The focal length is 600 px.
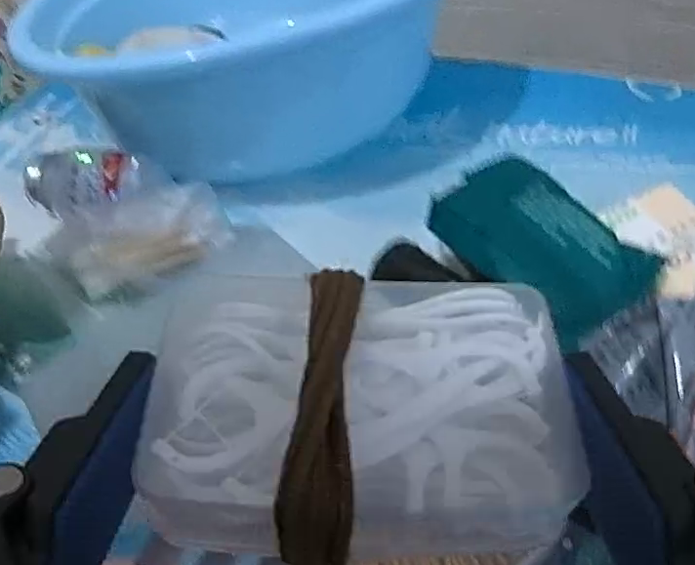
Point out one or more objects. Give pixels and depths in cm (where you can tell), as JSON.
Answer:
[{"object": "blue basin", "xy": [260, 25]}, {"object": "green packet", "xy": [543, 242], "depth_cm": 19.4}, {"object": "clear bottle", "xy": [83, 174]}]

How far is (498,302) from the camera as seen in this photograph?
118 millimetres

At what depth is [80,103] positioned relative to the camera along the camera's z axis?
381 mm

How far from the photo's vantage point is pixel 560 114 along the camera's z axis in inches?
11.66

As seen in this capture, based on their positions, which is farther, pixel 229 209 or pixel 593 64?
pixel 593 64

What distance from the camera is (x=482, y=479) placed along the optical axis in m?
0.093

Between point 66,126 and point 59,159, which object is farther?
point 66,126

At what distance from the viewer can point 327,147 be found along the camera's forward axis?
0.880 feet

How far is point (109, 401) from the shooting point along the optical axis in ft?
0.300

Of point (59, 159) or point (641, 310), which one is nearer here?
point (641, 310)

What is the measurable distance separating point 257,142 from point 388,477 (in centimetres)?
18.9

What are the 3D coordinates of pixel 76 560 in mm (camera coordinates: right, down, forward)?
(-37, 40, 71)

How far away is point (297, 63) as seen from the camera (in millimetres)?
215

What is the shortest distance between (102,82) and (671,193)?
0.744ft

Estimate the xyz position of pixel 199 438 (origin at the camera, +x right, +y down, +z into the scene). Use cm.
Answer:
(-2.5, 2.7, 9.7)

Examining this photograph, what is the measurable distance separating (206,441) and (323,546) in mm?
26

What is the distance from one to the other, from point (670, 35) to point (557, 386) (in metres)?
0.767

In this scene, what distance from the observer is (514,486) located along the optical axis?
0.302 feet
